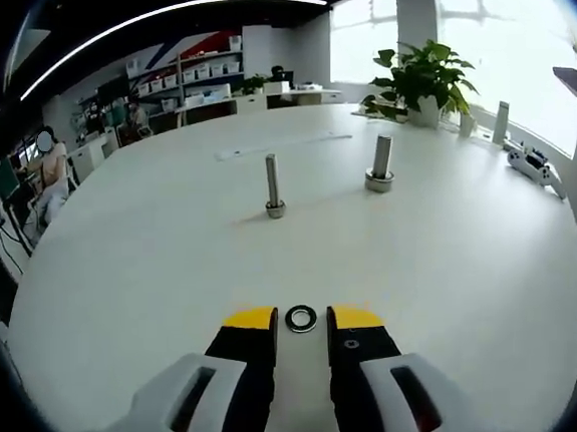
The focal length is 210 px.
Q: Point (274, 286) from point (151, 66), distance? Give it in m. Reply in plain English.
A: The 3D distance between point (274, 286) and point (151, 66) comes to 5.73 m.
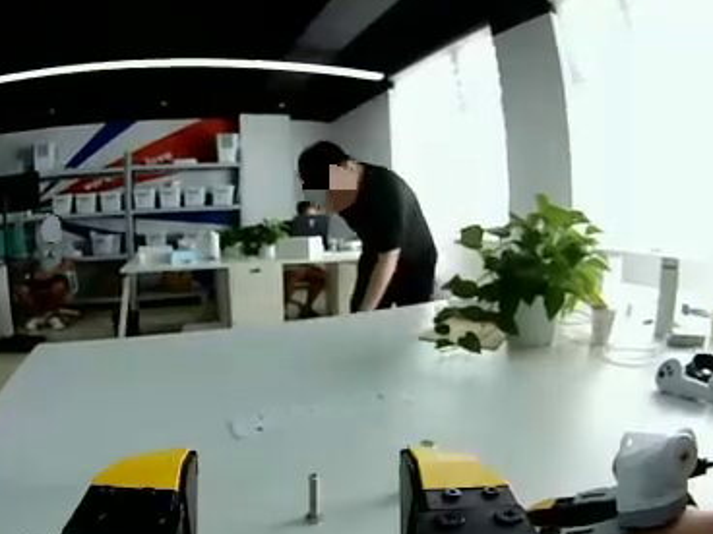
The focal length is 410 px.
Q: Point (493, 175) from point (388, 138), distance? Give it in m. Reply in plain English.
A: The 3D distance between point (493, 175) and point (388, 138) comes to 1.64 m.
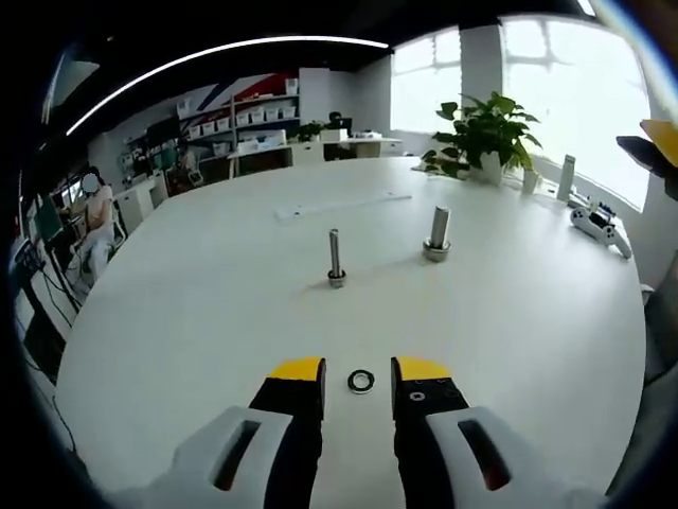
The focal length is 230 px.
Q: Point (379, 77) from point (337, 74), distance? Give it in m. Reply in plain English.
A: The 3D distance between point (379, 77) and point (337, 74) comes to 1.20 m.
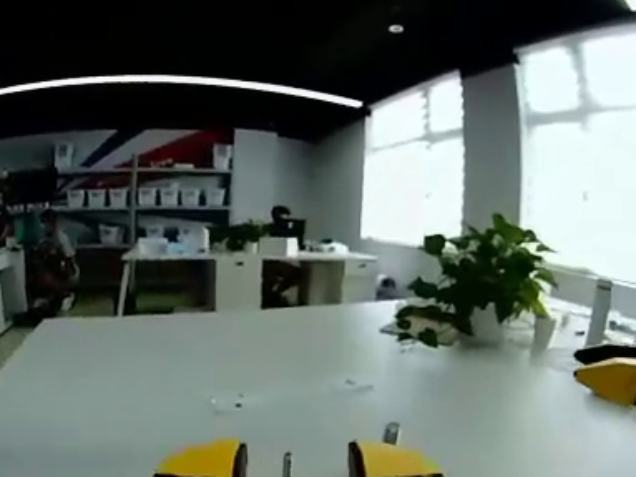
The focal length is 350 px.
Q: Point (562, 275) from point (198, 348), distance? Give it in m. Reply in plain English.
A: The 3D distance between point (562, 275) and point (198, 348) comes to 2.42 m.
